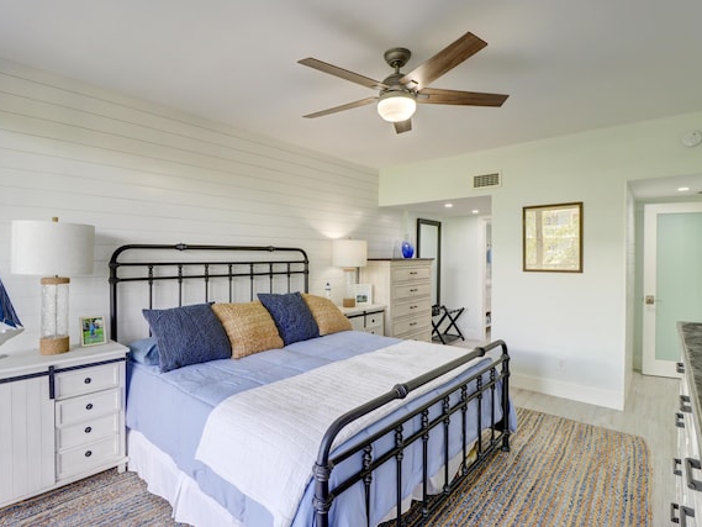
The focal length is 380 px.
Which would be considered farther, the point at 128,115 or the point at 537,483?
the point at 128,115

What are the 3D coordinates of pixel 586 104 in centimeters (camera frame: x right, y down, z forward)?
(187, -127, 305)

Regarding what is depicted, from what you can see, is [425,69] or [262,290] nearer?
[425,69]

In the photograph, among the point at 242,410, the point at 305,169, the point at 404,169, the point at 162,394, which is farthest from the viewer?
the point at 404,169

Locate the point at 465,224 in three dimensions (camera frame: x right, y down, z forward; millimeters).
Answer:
(1981, -686, 6587)

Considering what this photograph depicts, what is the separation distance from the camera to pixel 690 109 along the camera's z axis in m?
3.16

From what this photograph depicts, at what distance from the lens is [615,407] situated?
3656 mm

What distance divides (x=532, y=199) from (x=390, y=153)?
1640 mm

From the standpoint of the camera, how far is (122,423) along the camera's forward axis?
2.43 meters

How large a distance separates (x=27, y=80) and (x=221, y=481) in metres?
2.79

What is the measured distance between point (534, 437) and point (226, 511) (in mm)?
2474

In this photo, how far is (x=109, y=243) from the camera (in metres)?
2.80

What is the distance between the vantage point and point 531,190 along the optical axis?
13.4 feet

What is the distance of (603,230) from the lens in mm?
3690

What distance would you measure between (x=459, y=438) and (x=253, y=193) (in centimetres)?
282

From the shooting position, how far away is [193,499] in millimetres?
1878

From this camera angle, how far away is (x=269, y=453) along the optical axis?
1504mm

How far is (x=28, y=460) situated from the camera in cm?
206

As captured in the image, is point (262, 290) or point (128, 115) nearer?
point (128, 115)

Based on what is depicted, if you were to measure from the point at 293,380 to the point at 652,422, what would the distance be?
327 centimetres

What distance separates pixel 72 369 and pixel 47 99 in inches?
71.8

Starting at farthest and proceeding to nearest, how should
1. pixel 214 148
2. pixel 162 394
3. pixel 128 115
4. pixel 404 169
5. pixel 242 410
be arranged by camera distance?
pixel 404 169 → pixel 214 148 → pixel 128 115 → pixel 162 394 → pixel 242 410

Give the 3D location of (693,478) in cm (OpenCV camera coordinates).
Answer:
(105, 66, 119)
